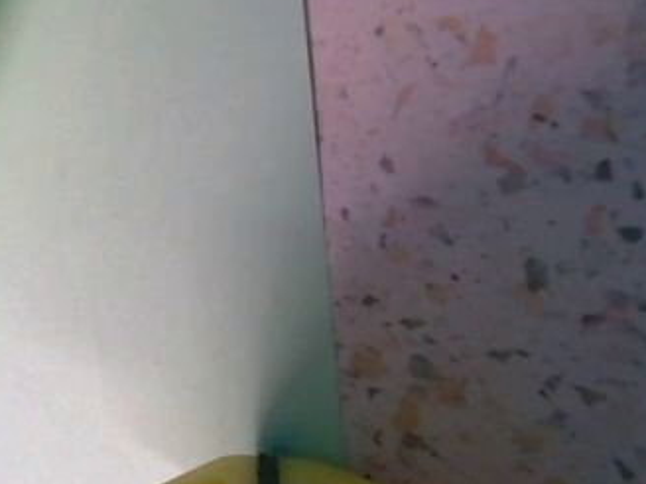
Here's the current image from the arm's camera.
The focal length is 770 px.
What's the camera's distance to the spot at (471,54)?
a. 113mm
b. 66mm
b
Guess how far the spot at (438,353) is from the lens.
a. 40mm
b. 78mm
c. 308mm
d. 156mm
b
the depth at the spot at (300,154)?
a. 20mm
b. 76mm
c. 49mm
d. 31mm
b
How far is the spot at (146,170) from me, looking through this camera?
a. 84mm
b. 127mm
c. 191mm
a
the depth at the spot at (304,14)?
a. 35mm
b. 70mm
b
